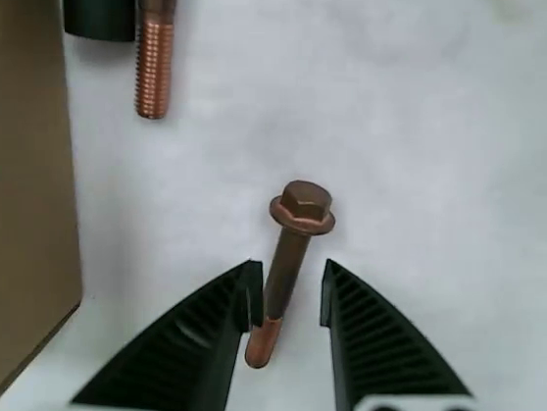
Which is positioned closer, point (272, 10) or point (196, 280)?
point (272, 10)

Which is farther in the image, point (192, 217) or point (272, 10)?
point (192, 217)

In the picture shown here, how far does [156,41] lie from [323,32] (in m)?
0.048

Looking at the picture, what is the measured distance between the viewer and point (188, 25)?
0.135 metres

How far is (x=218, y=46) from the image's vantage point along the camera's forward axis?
0.136m

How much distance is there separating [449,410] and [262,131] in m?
0.096

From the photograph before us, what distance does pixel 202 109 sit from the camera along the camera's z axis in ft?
0.469

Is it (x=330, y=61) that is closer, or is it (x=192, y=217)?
(x=330, y=61)

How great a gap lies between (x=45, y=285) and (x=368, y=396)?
0.380 ft

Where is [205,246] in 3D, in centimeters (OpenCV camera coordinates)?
(-2.5, 1.5, 16.0)

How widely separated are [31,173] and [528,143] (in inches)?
5.90

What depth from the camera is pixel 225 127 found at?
0.144 meters

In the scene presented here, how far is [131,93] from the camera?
5.68 inches

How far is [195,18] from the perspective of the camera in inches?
5.26

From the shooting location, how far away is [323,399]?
17.7 centimetres

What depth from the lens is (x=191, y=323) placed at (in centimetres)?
10.5

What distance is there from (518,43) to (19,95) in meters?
0.141

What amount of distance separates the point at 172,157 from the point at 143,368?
0.256ft

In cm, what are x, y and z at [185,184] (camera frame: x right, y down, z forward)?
(-3.0, -0.7, 15.3)

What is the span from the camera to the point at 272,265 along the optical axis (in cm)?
14.9

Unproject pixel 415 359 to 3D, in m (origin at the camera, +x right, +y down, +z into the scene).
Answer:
(0.029, 0.032, 0.090)
